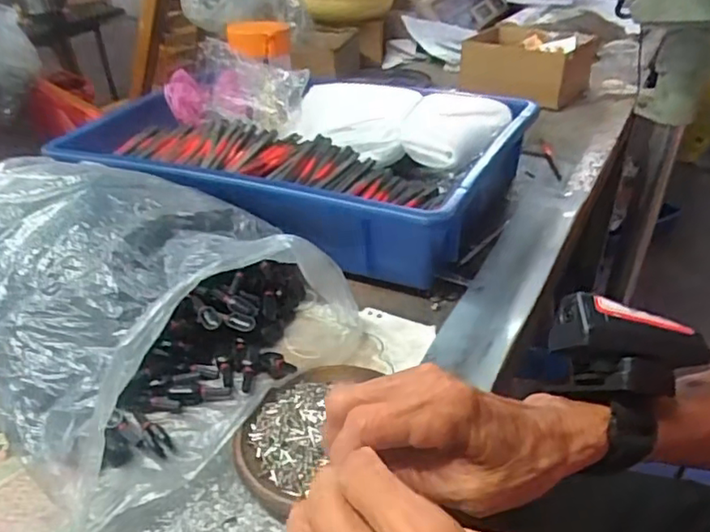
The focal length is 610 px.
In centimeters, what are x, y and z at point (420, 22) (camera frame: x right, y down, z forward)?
(10.6, -40.3, 106.4)

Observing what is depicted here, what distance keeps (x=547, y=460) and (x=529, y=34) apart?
2.522 feet

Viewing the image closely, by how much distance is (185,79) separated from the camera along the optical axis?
72.2 centimetres

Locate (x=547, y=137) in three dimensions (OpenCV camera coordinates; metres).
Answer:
(0.224, -0.148, 0.743)

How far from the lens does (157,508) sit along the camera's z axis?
13.09 inches

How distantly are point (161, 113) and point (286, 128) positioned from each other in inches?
6.76

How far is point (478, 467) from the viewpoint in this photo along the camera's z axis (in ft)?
0.862

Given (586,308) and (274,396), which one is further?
(274,396)

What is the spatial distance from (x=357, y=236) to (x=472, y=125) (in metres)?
0.190

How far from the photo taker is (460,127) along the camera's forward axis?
1.927 ft

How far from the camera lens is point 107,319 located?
15.55 inches

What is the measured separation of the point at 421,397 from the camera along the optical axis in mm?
261

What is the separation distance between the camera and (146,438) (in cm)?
36.5

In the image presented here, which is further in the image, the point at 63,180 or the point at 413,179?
the point at 413,179

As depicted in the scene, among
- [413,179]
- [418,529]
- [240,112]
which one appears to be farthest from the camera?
[240,112]

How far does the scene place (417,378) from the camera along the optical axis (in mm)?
280

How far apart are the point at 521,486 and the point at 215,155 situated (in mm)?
435

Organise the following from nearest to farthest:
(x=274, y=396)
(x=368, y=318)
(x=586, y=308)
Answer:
1. (x=586, y=308)
2. (x=274, y=396)
3. (x=368, y=318)

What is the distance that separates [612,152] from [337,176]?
1.143 ft

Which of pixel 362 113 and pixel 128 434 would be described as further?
pixel 362 113

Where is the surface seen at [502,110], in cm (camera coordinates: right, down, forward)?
(14.2, -14.9, 61.8)

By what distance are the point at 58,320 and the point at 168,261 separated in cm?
8.4

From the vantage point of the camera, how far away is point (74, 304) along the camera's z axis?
1.317 feet
